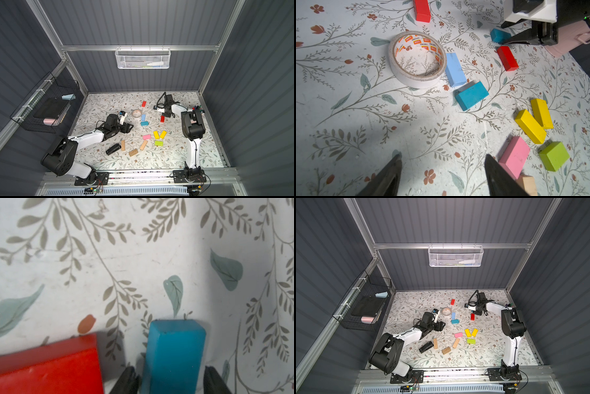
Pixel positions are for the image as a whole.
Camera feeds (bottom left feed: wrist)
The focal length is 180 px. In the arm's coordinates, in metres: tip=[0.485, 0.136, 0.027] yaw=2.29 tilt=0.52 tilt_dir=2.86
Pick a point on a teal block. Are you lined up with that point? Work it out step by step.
Teal block: pixel (174, 361)
Where the gripper would land: (172, 375)
Offset right in the picture ≈ 0.001 m
Offset up in the picture ≈ 0.007 m
Picture right, in the arm's axes = (cos(yaw), sin(yaw)) = (cos(2.29), sin(2.29)) = (-0.659, 0.752)
Picture up, in the arm's axes = (-sin(yaw), cos(yaw)) = (-0.752, -0.659)
Move = offset right × picture right + offset up × picture up = 0.001 × (-0.659, 0.752) + 0.007 × (-0.752, -0.659) = (-0.006, -0.004) m
Goal = tip + move = (0.485, 0.136) + (-0.006, -0.004) = (0.479, 0.132) m
Length of the move = √((-0.006)² + (-0.004)²) = 0.007 m
Lined up (within 0.02 m)? 0.007 < 0.02, so yes
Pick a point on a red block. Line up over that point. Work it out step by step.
Red block: pixel (14, 390)
Where the gripper would land: (172, 375)
Offset right in the picture ≈ -0.067 m
Offset up in the picture ≈ 0.012 m (measured parallel to the ground, though from here the point appears below the landing spot)
Picture right, in the arm's axes = (cos(yaw), sin(yaw)) = (cos(2.29), sin(2.29)) = (-0.659, 0.752)
Picture up, in the arm's axes = (-sin(yaw), cos(yaw)) = (-0.752, -0.659)
Move = offset right × picture right + offset up × picture up = -0.067 × (-0.659, 0.752) + 0.012 × (-0.752, -0.659) = (0.035, -0.058) m
Goal = tip + move = (0.485, 0.136) + (0.035, -0.058) = (0.520, 0.078) m
Length of the move = √(0.035² + (-0.058)²) = 0.068 m
Already lined up (within 0.02 m)? 0.068 ≥ 0.02, so no
